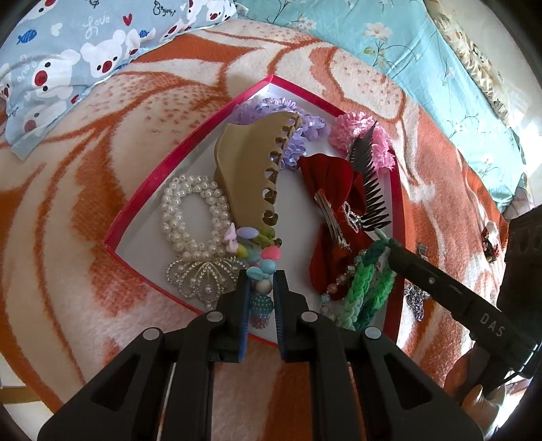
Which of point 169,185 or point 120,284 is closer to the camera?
point 120,284

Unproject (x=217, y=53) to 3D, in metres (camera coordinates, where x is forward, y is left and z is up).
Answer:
(0.274, 0.075, 0.296)

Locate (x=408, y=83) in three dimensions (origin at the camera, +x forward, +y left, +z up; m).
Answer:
(0.345, -0.380, 0.354)

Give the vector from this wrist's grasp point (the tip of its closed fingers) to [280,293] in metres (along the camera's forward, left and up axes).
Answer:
(-0.036, -0.010, 0.001)

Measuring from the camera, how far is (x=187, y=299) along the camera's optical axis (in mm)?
113

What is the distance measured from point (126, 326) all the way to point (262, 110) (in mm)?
206

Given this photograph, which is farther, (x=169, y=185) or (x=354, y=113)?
(x=354, y=113)

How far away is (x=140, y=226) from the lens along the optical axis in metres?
0.12

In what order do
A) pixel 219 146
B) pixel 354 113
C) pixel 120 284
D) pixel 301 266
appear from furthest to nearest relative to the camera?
pixel 354 113 → pixel 301 266 → pixel 219 146 → pixel 120 284

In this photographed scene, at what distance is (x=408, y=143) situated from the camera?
35.3 cm

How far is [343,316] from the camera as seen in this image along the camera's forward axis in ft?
0.43

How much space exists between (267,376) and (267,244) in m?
0.09

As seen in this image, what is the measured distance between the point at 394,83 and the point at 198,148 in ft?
1.61

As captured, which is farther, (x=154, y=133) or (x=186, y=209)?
(x=154, y=133)

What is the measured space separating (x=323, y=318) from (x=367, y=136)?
0.21 meters

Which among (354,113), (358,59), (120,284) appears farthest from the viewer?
(358,59)

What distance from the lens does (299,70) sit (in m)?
0.31

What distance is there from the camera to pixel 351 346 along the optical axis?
6.1cm

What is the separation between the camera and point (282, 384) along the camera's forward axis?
0.11m

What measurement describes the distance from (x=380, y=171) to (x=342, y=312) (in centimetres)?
19.1

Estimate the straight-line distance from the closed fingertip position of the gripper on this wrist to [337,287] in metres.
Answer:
0.06

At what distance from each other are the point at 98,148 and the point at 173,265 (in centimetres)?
13.8

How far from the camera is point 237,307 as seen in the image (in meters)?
0.09

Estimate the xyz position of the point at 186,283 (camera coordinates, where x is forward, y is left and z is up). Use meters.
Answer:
(0.117, 0.044, -0.037)

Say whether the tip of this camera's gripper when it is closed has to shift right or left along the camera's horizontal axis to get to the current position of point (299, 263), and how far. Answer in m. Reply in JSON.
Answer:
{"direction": "right", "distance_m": 0.029}

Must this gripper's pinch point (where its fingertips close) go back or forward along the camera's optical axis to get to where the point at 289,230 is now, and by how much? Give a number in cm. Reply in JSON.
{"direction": "forward", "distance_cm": 3.3}

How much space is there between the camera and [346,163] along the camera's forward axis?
0.18 m
